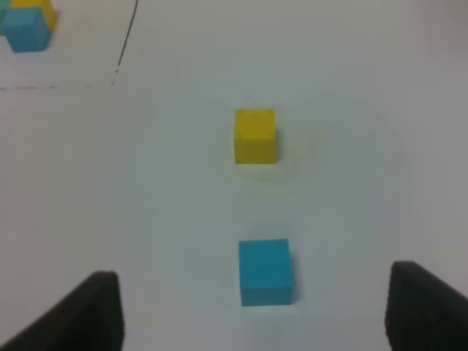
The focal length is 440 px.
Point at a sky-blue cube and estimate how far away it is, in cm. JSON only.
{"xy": [264, 273], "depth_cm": 34.1}
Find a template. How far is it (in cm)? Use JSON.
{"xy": [25, 25], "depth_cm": 55.6}
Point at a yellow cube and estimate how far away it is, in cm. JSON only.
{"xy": [255, 136], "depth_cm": 42.6}
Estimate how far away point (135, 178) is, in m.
0.449
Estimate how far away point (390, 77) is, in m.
0.530
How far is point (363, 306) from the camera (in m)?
0.359
